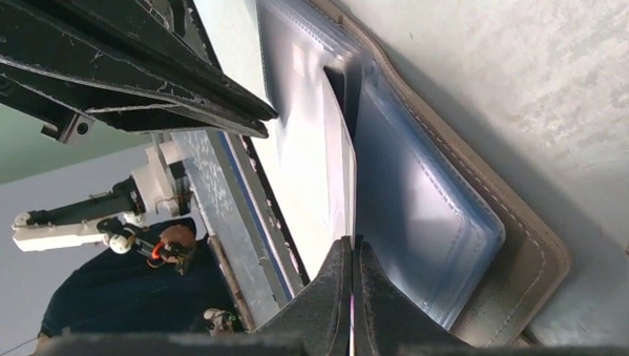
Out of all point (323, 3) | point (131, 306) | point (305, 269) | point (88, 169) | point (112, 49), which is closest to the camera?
point (323, 3)

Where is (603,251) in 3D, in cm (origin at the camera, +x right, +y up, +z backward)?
(5.8, -1.5, -8.5)

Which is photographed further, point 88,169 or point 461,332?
point 88,169

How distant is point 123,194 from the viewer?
1090mm

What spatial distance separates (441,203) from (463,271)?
0.059ft

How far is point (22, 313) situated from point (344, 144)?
202.4 cm

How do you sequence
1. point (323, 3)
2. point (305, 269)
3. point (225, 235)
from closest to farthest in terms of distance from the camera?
point (323, 3) → point (305, 269) → point (225, 235)

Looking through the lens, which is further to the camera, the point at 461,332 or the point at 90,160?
the point at 90,160

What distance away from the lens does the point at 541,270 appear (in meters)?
0.097

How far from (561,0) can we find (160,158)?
106.5 cm

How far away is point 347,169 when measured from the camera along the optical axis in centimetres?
13.6

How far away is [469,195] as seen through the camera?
105 mm

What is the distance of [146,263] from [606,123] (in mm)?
1172

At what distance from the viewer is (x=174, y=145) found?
2.847 feet

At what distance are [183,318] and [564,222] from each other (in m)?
1.038

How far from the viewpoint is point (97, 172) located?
2.043 metres

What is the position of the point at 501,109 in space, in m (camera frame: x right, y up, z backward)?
(0.042, 0.015, -0.099)

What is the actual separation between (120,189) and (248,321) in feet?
1.824

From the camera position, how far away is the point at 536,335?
0.112m

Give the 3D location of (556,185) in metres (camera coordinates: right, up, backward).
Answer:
(0.051, -0.002, -0.092)

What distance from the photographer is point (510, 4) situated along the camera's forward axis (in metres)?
0.088

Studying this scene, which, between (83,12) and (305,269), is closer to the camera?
(83,12)

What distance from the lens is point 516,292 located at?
106 millimetres
